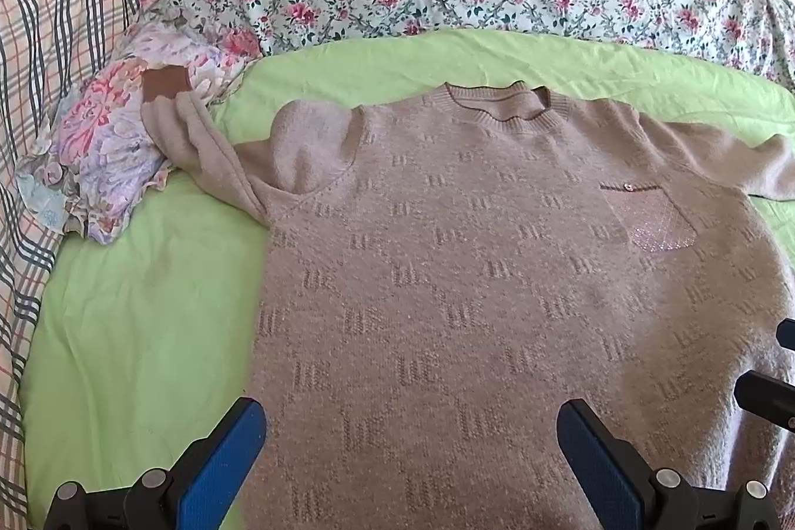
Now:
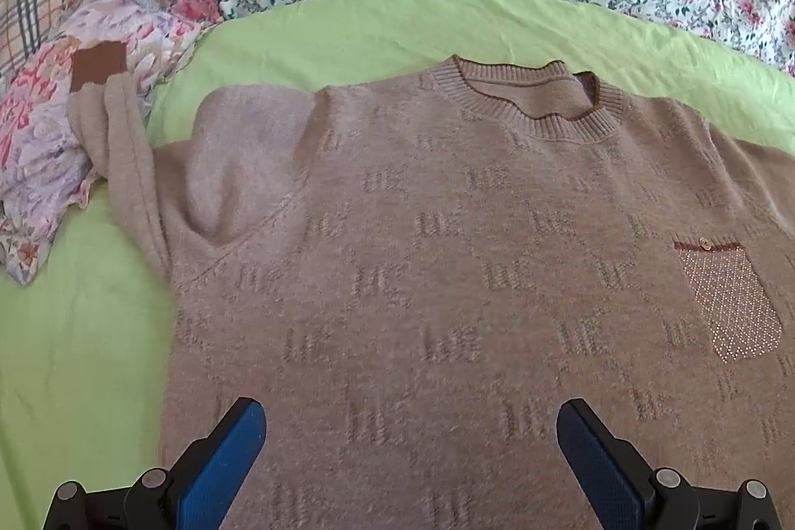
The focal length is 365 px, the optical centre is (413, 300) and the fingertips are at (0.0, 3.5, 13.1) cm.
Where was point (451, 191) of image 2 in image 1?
[447, 164]
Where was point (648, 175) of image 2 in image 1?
[586, 151]
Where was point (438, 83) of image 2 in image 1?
[435, 102]
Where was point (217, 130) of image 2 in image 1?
[293, 127]
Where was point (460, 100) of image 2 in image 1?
[451, 112]
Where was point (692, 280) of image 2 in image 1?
[614, 205]
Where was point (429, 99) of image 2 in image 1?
[430, 112]
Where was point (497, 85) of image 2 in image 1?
[476, 101]
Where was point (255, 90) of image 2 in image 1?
[317, 104]
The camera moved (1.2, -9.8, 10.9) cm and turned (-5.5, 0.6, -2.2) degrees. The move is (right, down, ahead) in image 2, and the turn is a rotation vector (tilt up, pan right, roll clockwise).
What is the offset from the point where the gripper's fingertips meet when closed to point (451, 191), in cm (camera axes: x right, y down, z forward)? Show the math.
In image 1: (447, 164)
Lens distortion: too large to triangulate
Estimated depth ≈ 21.5 cm
Right of the camera ≈ 2.3 cm
Down from the camera ≈ -6.7 cm
From the fingertips = (right, down, depth) - fingertips = (2.3, -6.7, 21.5) - (0.0, 3.5, 13.1) = (2.3, -10.2, 8.4) cm
Would closing now pinch that exact spot? no
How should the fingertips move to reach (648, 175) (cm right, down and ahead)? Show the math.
In image 1: (586, 151)
Lens distortion: too large to triangulate
Estimated depth ≈ 22.7 cm
Right of the camera ≈ 18.2 cm
Down from the camera ≈ -9.6 cm
From the fingertips = (right, down, depth) - fingertips = (18.2, -9.6, 22.7) - (0.0, 3.5, 13.1) = (18.2, -13.1, 9.6) cm
Would closing now pinch that exact spot? no
